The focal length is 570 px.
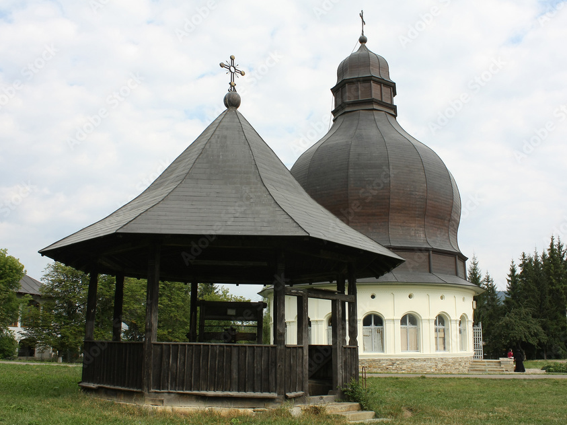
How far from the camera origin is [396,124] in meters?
32.9

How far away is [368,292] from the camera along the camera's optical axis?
89.7ft

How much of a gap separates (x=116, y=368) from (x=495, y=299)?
51.5 metres

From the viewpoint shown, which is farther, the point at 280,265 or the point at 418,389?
the point at 418,389

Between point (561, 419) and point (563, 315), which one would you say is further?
point (563, 315)

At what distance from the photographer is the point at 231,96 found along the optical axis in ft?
42.9

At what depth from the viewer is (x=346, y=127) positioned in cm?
3207

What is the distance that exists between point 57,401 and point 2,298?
29703 millimetres

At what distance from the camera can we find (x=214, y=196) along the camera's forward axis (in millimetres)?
10420

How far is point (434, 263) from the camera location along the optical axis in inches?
1143

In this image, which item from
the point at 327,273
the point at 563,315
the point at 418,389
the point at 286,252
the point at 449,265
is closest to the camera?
the point at 286,252

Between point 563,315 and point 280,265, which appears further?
point 563,315

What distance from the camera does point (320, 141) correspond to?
32.9 meters

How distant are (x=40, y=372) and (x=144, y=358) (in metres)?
10.3

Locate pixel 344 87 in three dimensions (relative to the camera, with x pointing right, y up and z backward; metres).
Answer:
(3.58, 7.42, -33.60)

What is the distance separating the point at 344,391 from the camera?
34.3 ft

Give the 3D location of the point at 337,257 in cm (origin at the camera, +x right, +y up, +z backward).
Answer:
(104, -85, -1083)

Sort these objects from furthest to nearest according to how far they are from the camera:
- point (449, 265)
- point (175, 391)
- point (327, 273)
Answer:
1. point (449, 265)
2. point (327, 273)
3. point (175, 391)

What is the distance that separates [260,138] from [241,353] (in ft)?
16.7

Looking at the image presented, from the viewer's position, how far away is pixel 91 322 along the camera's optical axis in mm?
11407

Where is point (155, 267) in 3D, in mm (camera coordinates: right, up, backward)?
(-2191, -951, -9738)

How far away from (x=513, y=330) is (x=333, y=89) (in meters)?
21.5

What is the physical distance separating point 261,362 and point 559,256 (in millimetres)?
51907
